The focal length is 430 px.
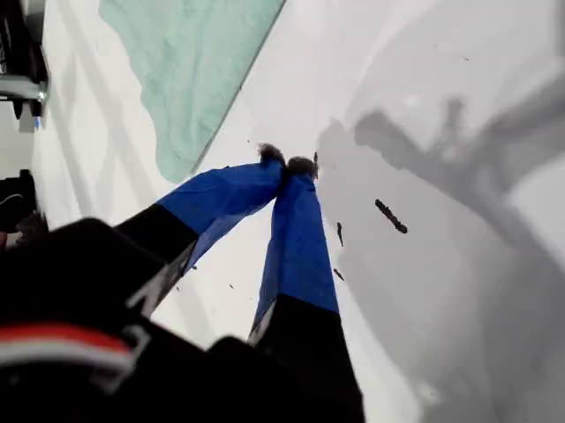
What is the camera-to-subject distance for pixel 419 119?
143 millimetres

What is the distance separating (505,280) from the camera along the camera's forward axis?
0.130 meters

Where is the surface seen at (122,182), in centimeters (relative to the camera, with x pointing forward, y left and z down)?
(35.1, 12.7, -2.3)

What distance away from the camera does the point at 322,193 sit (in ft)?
0.594

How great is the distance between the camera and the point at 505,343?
0.133 m

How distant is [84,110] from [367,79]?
31.9 centimetres

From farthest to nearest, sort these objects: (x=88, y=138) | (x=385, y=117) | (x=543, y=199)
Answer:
1. (x=88, y=138)
2. (x=385, y=117)
3. (x=543, y=199)

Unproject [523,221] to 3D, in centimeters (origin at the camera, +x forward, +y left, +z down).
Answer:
(12.3, -6.9, 0.3)

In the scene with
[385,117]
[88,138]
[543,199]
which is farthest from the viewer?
[88,138]

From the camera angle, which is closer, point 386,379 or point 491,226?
point 491,226

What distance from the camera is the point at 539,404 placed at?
0.419 feet

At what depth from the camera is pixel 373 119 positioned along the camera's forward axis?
15.7 cm

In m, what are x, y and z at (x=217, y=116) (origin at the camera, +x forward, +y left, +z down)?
(0.225, 0.032, -0.049)

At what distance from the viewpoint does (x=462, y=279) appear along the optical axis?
140mm

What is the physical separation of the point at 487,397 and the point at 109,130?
1.060 feet

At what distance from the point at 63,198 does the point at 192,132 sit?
333 mm

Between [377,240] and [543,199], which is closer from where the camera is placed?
[543,199]

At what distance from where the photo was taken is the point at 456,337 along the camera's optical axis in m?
0.145

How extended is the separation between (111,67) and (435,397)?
30.3 cm

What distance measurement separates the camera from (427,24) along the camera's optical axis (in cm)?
13.6

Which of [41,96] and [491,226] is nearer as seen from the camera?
[491,226]

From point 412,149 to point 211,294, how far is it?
0.170 m

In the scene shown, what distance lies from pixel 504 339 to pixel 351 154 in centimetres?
8.1
